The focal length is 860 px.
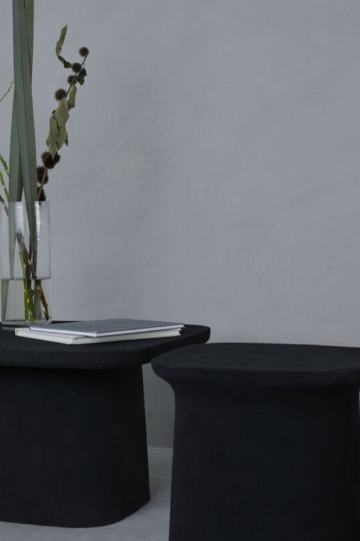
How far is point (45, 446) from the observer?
1994mm

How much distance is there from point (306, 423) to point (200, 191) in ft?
4.53

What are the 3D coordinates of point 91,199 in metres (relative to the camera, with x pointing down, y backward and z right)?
(-0.24, -2.84, -0.30)

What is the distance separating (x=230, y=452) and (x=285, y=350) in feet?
1.02

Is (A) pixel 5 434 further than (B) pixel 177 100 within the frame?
No

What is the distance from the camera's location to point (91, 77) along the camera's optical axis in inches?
111

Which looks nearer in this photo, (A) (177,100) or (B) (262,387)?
(B) (262,387)

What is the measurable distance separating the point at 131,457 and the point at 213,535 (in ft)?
2.14

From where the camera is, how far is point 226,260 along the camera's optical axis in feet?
8.87

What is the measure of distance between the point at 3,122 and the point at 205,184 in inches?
29.5

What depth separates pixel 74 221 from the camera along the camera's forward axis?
286 cm

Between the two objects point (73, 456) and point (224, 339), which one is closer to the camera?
point (73, 456)

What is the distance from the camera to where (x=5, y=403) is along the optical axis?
79.7 inches

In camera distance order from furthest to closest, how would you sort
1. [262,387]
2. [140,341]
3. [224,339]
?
[224,339] > [140,341] > [262,387]

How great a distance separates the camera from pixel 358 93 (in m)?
2.56

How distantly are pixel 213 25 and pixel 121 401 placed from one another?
4.20ft

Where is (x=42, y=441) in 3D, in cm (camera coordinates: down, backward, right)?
(39, -199, -32)

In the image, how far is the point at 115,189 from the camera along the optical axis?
9.22 feet

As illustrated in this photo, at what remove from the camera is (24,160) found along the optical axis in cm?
216

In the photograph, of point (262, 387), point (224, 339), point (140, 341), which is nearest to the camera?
point (262, 387)

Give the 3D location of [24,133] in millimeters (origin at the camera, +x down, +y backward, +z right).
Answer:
(-348, -2158, -397)

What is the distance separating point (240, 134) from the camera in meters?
2.68

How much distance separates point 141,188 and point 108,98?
319 millimetres
